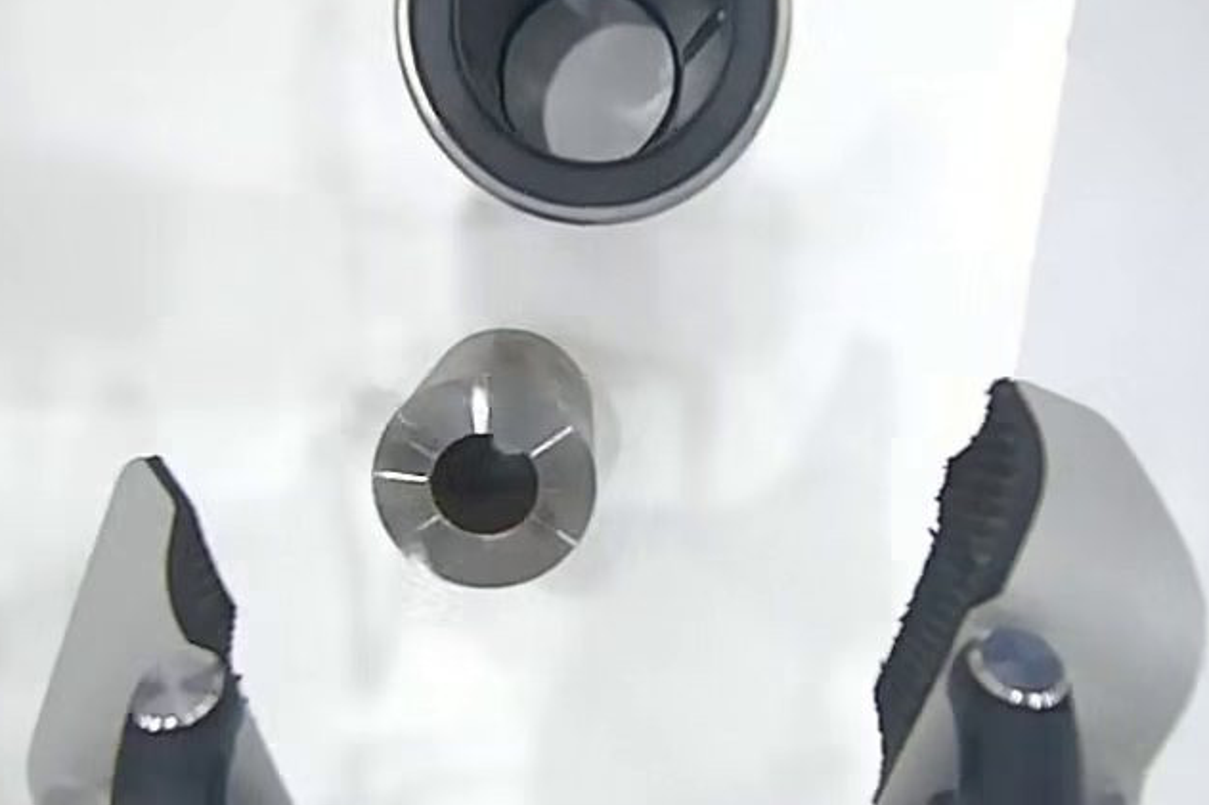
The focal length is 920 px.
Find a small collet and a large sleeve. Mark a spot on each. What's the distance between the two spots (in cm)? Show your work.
Small collet: at (477, 486), depth: about 15.4 cm
Large sleeve: at (595, 14), depth: about 17.8 cm
Difference across the image: about 9.3 cm
Depth difference = 17.8 - 15.4 = 2.4 cm
Total distance = sqrt(difference across the image^2 + depth difference^2) = sqrt(9.3^2 + 2.4^2) = 9.6 cm
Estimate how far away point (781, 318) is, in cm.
19.4
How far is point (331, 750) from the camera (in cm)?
22.1
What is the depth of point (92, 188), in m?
0.187
